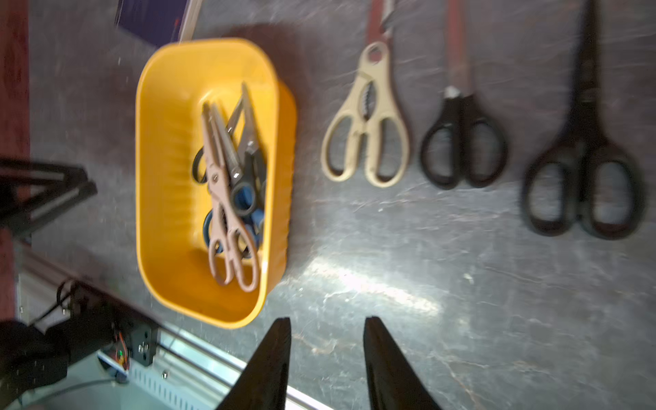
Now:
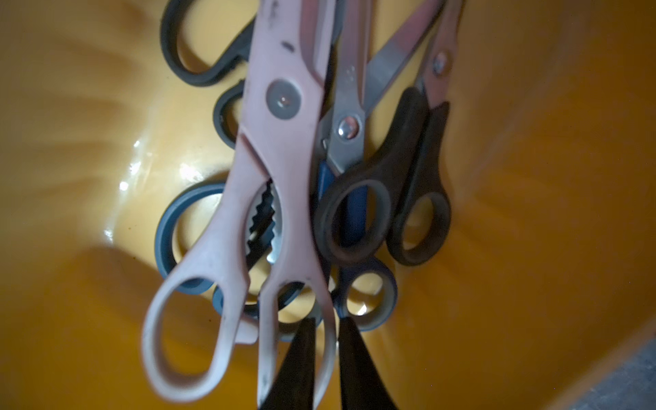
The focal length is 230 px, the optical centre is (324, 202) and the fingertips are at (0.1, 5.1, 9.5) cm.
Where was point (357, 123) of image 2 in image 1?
[238, 169]
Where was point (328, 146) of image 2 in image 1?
[232, 180]
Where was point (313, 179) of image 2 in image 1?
[232, 192]
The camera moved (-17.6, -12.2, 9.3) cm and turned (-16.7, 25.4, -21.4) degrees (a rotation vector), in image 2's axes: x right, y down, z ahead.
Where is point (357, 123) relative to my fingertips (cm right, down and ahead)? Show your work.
In image 1: (238, 169)
Lens distortion: small
With the camera's turn undone = (238, 169) rotated by (16.7, -25.4, 21.4) degrees = (111, -1)
Parallax in x = 111 - 357 = -246 px
Pixels from centre = 111 - 324 = -213 px
Depth = (focal length * move right - pixels from centre * move ahead) / parallax = (230 * (-17.6) - (-213) * 9.3) / (-246) = (-4048 - (-1980.9)) / (-246) = -2067.1 / (-246) = 8.4 cm
Right of the camera: about 1.2 cm
Down from the camera: about -2.7 cm
From the fingertips = (right, down, depth) - fingertips = (1.2, -2.7, 8.4) - (0.1, 5.1, 9.5) = (1.1, -7.8, -1.1) cm
Is that point where the fingertips would close? no
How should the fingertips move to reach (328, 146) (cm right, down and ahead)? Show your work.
In image 1: (232, 180)
Lens distortion: small
With the camera's turn undone = (232, 180) rotated by (16.7, -25.4, 21.4) degrees = (95, 10)
Parallax in x = 95 - 328 = -233 px
Pixels from centre = 95 - 324 = -229 px
Depth = (focal length * move right - pixels from centre * move ahead) / parallax = (230 * (-17.6) - (-229) * 9.3) / (-233) = (-4048 - (-2129.7)) / (-233) = -1918.3 / (-233) = 8.2 cm
Right of the camera = (x - centre x) * depth / focal length = (328 - 324) * 8.2 / 230 = 0.1 cm
Down from the camera = (y - centre y) * depth / focal length = (146 - 202) * 8.2 / 230 = -2.0 cm
From the fingertips = (right, down, depth) - fingertips = (0.1, -2.0, 8.2) - (0.1, 5.1, 9.5) = (0.0, -7.1, -1.3) cm
Is that point where the fingertips would close? no
